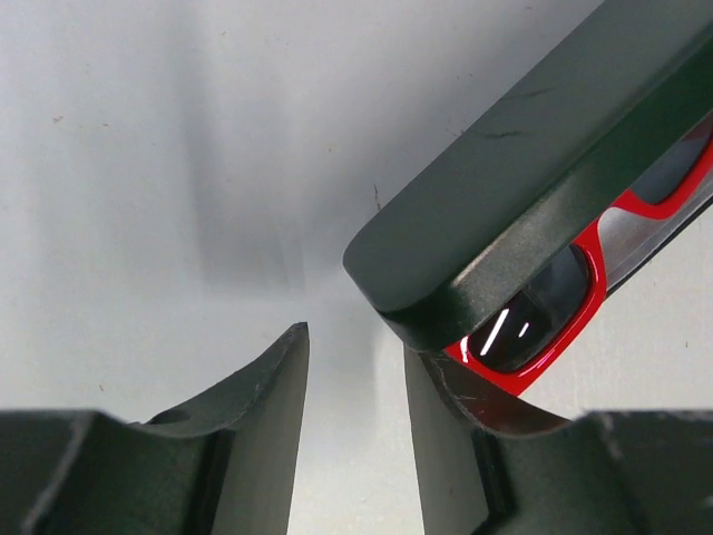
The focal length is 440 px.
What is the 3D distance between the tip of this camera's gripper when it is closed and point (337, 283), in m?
0.023

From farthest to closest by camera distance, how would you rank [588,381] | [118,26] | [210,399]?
1. [588,381]
2. [118,26]
3. [210,399]

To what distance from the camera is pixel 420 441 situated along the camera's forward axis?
4.20 inches

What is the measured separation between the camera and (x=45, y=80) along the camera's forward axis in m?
0.149

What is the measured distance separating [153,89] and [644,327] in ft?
0.700

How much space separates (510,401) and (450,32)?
0.447 feet

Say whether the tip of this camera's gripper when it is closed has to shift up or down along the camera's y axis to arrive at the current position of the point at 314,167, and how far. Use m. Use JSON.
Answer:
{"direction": "up", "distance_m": 0.056}

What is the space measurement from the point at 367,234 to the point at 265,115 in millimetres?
60

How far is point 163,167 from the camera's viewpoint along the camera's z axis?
0.156 meters

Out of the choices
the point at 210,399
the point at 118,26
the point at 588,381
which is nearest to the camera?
the point at 210,399

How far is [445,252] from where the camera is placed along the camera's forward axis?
95 mm

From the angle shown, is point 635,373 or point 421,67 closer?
point 421,67

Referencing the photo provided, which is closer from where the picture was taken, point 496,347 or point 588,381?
point 496,347

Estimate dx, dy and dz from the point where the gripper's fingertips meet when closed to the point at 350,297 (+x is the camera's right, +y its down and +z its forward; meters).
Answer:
(-0.002, -0.008, 0.019)

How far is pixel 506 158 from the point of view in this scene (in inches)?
4.28

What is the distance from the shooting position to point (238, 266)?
0.163m

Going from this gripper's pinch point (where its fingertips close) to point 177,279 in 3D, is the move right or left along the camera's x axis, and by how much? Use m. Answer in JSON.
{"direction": "left", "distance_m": 0.066}

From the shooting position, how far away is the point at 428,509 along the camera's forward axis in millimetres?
97

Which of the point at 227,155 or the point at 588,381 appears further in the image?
the point at 588,381

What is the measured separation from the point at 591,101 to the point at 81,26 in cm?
16.3

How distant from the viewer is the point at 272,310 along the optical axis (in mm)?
167

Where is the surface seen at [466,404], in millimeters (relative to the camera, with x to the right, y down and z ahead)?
(19, 24, 78)

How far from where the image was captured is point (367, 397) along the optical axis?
175mm

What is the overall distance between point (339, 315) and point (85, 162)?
107mm

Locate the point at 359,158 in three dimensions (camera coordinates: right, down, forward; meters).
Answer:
(0.000, -0.042, 0.162)

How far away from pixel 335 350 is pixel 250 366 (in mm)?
71

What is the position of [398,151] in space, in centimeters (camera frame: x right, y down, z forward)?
(1.4, -4.5, 16.2)
